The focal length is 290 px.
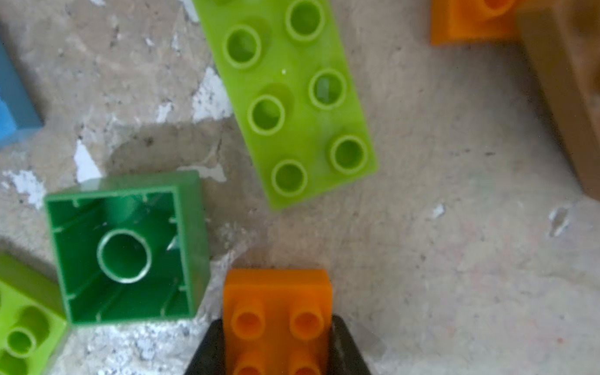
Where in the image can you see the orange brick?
(276, 296)

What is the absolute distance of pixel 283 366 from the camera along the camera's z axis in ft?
0.290

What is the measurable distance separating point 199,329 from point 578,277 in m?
0.125

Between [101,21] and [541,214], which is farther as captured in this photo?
[541,214]

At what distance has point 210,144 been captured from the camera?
8.5cm

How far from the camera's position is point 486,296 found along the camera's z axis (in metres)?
0.105

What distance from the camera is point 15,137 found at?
0.075m

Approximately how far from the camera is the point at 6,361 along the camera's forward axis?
0.082 m

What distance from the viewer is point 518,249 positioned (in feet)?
0.334

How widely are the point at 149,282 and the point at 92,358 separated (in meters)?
0.047

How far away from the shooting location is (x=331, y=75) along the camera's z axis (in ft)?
0.233

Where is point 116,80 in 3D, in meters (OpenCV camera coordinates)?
(-0.053, -0.029, 0.078)

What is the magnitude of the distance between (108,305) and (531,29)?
11.9 centimetres

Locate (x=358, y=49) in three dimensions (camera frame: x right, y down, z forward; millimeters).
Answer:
(16, -37, 83)

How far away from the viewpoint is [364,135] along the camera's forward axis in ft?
0.258

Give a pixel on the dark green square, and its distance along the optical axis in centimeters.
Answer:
(126, 246), 7.3 centimeters

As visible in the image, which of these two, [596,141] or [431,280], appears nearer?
[596,141]
